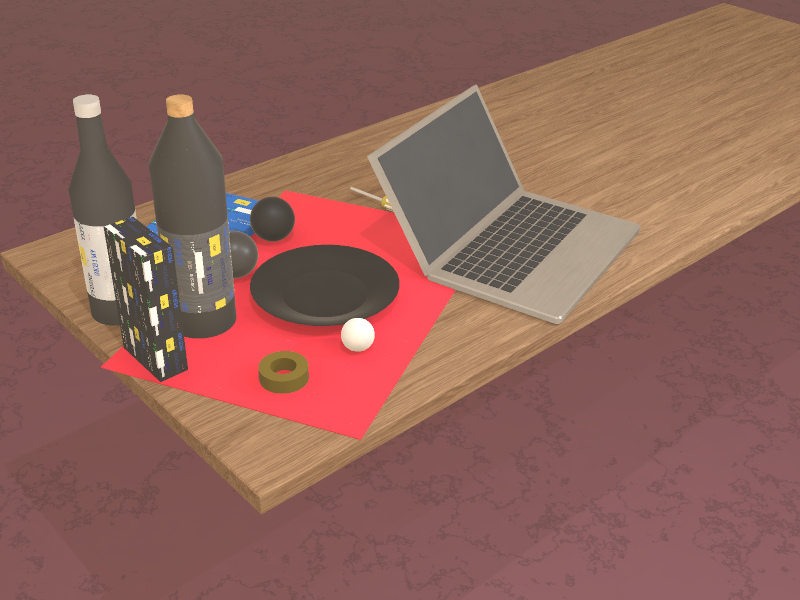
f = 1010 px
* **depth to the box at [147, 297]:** 1.17 metres
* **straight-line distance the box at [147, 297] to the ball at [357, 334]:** 0.26 metres
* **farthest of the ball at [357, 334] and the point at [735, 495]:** the point at [735, 495]
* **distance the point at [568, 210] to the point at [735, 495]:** 0.84 metres
